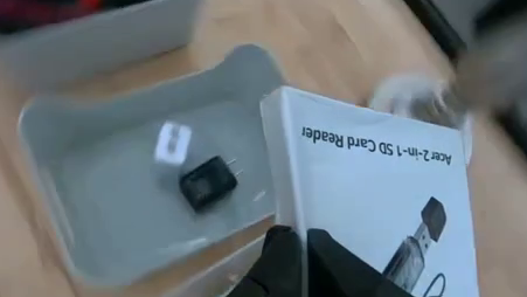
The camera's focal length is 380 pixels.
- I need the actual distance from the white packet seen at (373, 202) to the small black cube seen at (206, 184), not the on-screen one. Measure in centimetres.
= 20.3
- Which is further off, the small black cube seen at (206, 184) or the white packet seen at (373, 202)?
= small black cube
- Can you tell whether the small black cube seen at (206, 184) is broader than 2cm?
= yes
